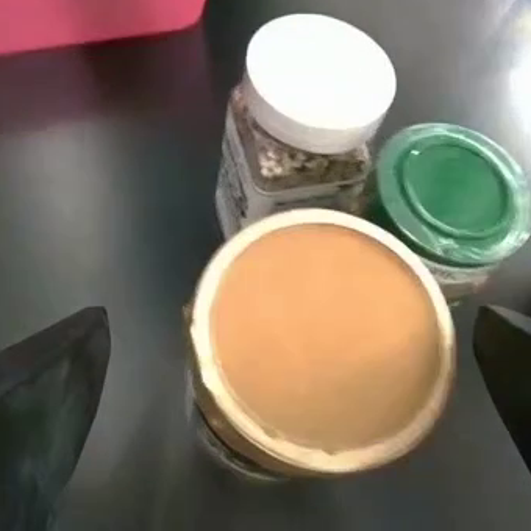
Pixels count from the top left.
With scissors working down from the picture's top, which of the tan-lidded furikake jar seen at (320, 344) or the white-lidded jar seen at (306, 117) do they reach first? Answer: the white-lidded jar
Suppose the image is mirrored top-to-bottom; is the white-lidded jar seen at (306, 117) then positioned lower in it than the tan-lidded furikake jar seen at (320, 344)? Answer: yes
